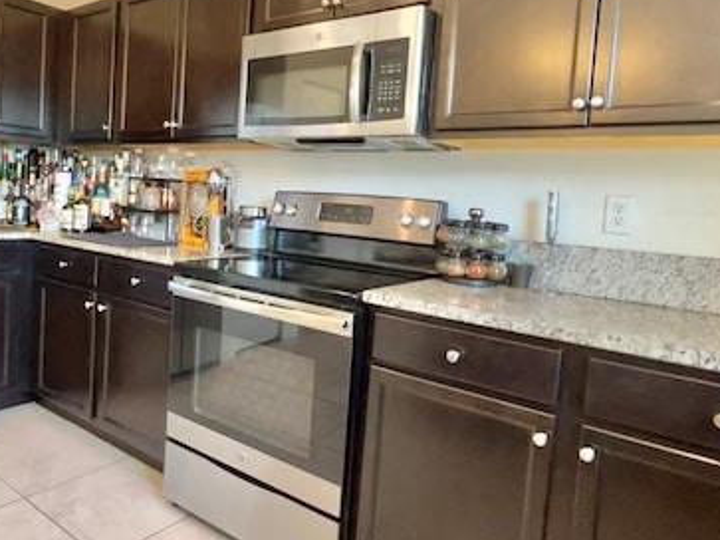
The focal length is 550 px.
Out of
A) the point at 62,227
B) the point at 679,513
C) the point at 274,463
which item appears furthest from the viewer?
the point at 62,227

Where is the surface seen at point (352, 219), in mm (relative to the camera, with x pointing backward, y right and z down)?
(-2152, -47, -202)

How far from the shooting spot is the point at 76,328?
240 cm

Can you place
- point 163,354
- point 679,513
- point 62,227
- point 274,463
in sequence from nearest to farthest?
point 679,513
point 274,463
point 163,354
point 62,227

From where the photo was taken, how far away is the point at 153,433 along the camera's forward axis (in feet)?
7.14

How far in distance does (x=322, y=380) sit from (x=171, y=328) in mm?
690

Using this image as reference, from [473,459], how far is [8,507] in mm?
1617

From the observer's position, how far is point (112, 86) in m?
2.61

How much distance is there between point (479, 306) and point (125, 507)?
1472mm

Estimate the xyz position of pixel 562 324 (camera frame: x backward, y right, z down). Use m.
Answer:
(-1.42, 0.45, 0.12)

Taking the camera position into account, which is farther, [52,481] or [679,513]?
[52,481]

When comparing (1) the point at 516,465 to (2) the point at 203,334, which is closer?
(1) the point at 516,465

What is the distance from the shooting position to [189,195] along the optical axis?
257 cm

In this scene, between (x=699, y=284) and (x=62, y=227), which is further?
(x=62, y=227)

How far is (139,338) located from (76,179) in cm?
129

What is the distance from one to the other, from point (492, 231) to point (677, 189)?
51 centimetres

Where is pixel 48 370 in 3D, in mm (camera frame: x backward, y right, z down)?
(-2554, -1558, 504)

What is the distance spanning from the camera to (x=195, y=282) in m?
1.88

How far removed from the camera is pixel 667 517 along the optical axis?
1340 millimetres

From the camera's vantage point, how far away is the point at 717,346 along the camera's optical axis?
131cm

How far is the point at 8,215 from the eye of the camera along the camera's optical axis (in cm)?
281

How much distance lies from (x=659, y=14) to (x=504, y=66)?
0.37 metres

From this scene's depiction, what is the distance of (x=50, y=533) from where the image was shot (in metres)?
1.77
